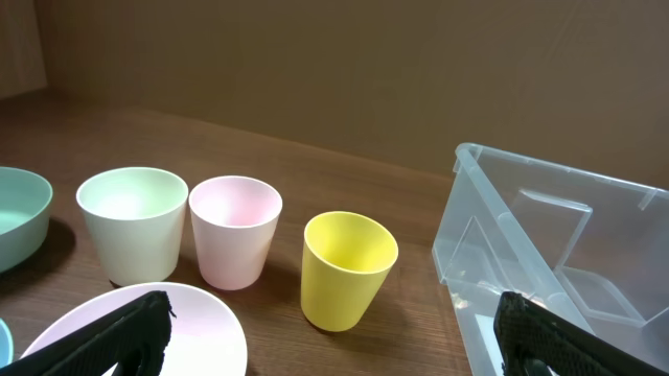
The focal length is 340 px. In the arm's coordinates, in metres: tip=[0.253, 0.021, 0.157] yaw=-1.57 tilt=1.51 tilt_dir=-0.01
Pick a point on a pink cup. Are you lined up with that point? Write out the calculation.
Pink cup: pixel (235, 203)
Spot straight below the gripper: below the picture
Gap right in the picture ≈ -0.072 m
Gap up in the picture ≈ 0.206 m
Picture right, in the arm's axes = (cos(yaw), sin(yaw)) = (cos(-1.57), sin(-1.57)) = (0.001, -1.000)
Picture up, in the arm's axes = (-sin(yaw), cos(yaw)) = (1.000, 0.001)
Move = gap right × picture right + gap up × picture up = -0.072 × (0.001, -1.000) + 0.206 × (1.000, 0.001) = (0.206, 0.072) m
Goal = tip + move = (0.253, 0.021) + (0.206, 0.072) = (0.459, 0.093) m
Length of the move = √(0.206² + 0.072²) = 0.218 m
Lined up (within 0.02 m)? 0.218 ≥ 0.02, so no
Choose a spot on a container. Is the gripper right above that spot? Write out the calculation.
Container: pixel (554, 234)
Spot straight below the gripper: below the picture
Gap right in the picture ≈ 0.300 m
Gap up in the picture ≈ 0.266 m
Picture right, in the arm's axes = (cos(yaw), sin(yaw)) = (cos(-1.57), sin(-1.57)) = (0.001, -1.000)
Picture up, in the arm's axes = (-sin(yaw), cos(yaw)) = (1.000, 0.001)
Move = gap right × picture right + gap up × picture up = 0.300 × (0.001, -1.000) + 0.266 × (1.000, 0.001) = (0.266, -0.300) m
Goal = tip + move = (0.253, 0.021) + (0.266, -0.300) = (0.519, -0.279) m
Length of the move = √(0.266² + (-0.300)²) = 0.401 m
Lined up (within 0.02 m)? 0.401 ≥ 0.02, so no
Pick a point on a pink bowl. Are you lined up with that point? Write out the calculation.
Pink bowl: pixel (205, 351)
Spot straight below the gripper: below the picture
Gap right in the picture ≈ -0.058 m
Gap up in the picture ≈ 0.081 m
Picture right, in the arm's axes = (cos(yaw), sin(yaw)) = (cos(-1.57), sin(-1.57)) = (0.001, -1.000)
Picture up, in the arm's axes = (-sin(yaw), cos(yaw)) = (1.000, 0.001)
Move = gap right × picture right + gap up × picture up = -0.058 × (0.001, -1.000) + 0.081 × (1.000, 0.001) = (0.081, 0.058) m
Goal = tip + move = (0.253, 0.021) + (0.081, 0.058) = (0.334, 0.079) m
Length of the move = √(0.081² + 0.058²) = 0.100 m
Lined up (within 0.02 m)? 0.100 ≥ 0.02, so no
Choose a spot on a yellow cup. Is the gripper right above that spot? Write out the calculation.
Yellow cup: pixel (349, 255)
Spot straight below the gripper: below the picture
Gap right in the picture ≈ 0.042 m
Gap up in the picture ≈ 0.179 m
Picture right, in the arm's axes = (cos(yaw), sin(yaw)) = (cos(-1.57), sin(-1.57)) = (0.001, -1.000)
Picture up, in the arm's axes = (-sin(yaw), cos(yaw)) = (1.000, 0.001)
Move = gap right × picture right + gap up × picture up = 0.042 × (0.001, -1.000) + 0.179 × (1.000, 0.001) = (0.179, -0.042) m
Goal = tip + move = (0.253, 0.021) + (0.179, -0.042) = (0.432, -0.021) m
Length of the move = √(0.179² + (-0.042)²) = 0.184 m
Lined up (within 0.02 m)? 0.184 ≥ 0.02, so no
